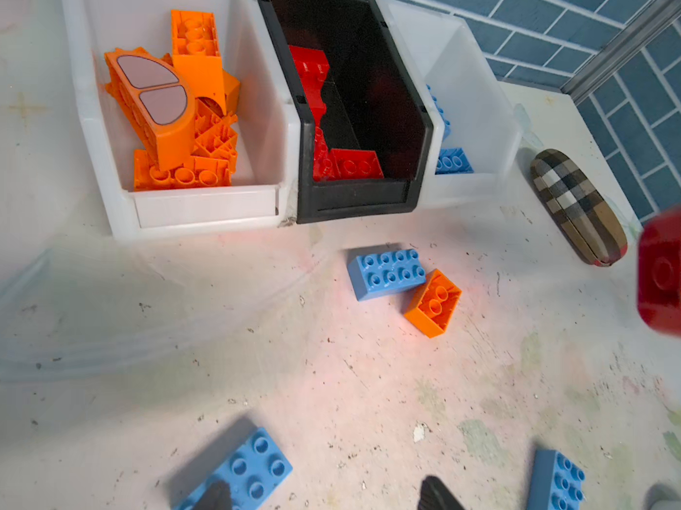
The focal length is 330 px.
How big is the gap between the gripper tips and the orange lego at <431, 308>? No need to be exact. Reply in plain English.
Answer: The Euclidean distance from the gripper fingertips to the orange lego at <431, 308> is 22 cm.
Measure how far the blue brick at <382, 274> is from the gripper's fingertips. No need to be exact. Reply in plain English.
Answer: From the end effector fingertips to the blue brick at <382, 274> it is 20 cm.
I want to know the distance between the gripper fingertips and the blue lego at <255, 469>. No need to be exact. Reply in plain English.
Answer: The gap between the jaw tips and the blue lego at <255, 469> is about 12 cm.
